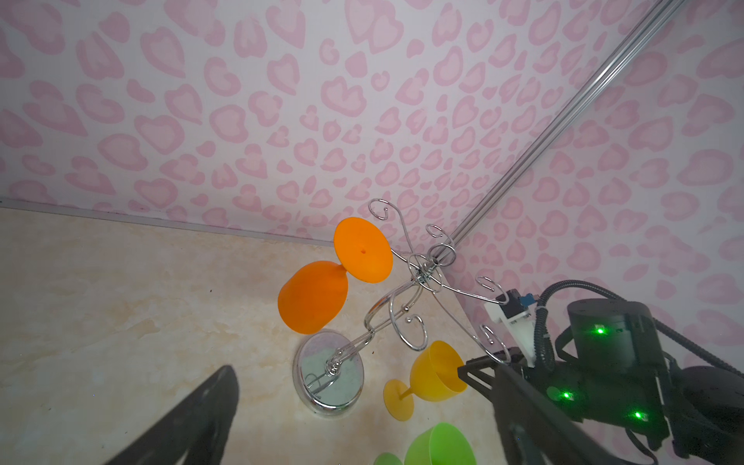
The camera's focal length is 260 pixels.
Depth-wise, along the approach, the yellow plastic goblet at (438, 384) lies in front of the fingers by 22 centimeters.
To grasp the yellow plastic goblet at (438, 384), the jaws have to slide right.
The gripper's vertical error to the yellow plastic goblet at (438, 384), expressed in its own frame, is 32 centimeters down.
